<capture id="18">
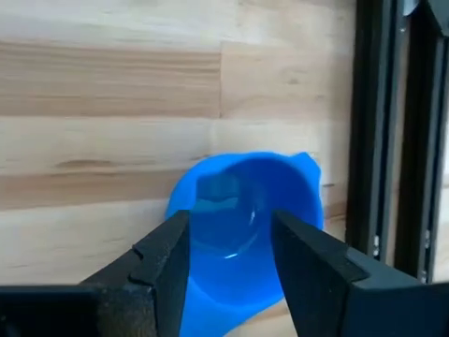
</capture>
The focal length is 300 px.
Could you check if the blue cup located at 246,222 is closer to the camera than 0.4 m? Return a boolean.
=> True
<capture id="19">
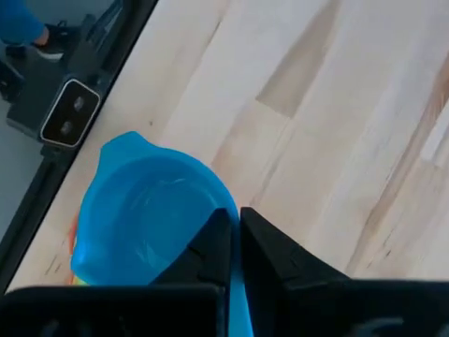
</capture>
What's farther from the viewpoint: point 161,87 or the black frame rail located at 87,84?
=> Point 161,87.
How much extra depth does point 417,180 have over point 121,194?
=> 0.106 m.
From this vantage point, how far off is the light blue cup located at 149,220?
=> 0.131 m.
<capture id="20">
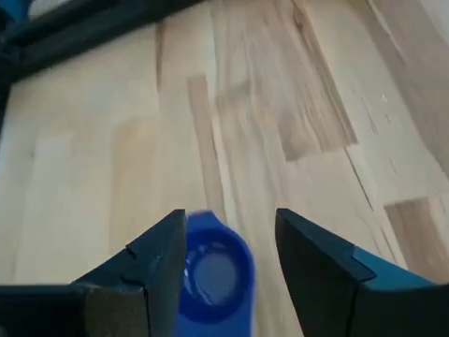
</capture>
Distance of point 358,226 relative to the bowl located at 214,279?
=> 0.086 m.
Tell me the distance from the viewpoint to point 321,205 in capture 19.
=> 0.231 m.
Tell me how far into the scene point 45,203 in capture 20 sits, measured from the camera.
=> 0.251 m.
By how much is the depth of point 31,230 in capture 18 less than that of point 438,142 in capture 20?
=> 0.035 m.
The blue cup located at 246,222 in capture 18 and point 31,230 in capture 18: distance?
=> 0.113 m.
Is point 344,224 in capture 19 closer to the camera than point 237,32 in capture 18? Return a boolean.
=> False
